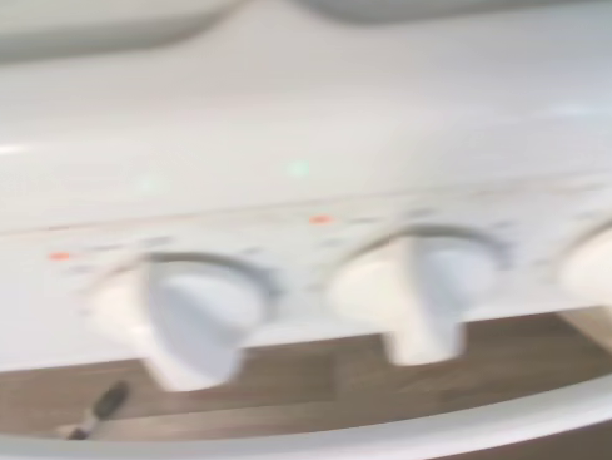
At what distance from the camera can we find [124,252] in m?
0.203

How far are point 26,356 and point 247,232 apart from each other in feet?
0.352

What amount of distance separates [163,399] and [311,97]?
0.989 meters

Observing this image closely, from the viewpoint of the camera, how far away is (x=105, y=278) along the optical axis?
211mm

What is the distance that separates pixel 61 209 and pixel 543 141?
0.116 m

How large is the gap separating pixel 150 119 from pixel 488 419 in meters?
0.204

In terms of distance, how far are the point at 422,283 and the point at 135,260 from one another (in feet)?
0.257

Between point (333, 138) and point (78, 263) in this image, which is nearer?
point (333, 138)

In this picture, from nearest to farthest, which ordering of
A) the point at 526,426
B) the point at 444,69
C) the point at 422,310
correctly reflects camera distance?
the point at 444,69
the point at 422,310
the point at 526,426

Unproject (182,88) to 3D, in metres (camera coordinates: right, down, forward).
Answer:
(-0.027, -0.031, 0.168)

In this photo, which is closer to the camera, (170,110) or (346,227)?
(170,110)

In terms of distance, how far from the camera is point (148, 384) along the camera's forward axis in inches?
43.10

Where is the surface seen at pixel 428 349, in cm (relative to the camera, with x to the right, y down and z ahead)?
(3.5, 3.4, 21.4)

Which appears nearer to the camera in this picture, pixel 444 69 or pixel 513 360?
pixel 444 69

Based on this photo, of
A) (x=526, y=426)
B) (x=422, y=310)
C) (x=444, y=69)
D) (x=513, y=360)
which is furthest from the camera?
(x=513, y=360)

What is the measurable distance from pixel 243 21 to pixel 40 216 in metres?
0.069

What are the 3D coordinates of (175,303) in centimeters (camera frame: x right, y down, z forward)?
(-3.6, 2.0, 20.6)

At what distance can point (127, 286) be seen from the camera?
202 mm

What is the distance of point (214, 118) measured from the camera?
0.168m

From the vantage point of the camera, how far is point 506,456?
3.520 ft

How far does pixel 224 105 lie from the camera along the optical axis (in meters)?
0.167

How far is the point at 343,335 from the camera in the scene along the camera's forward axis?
0.867 ft

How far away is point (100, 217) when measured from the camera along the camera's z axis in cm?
18.9
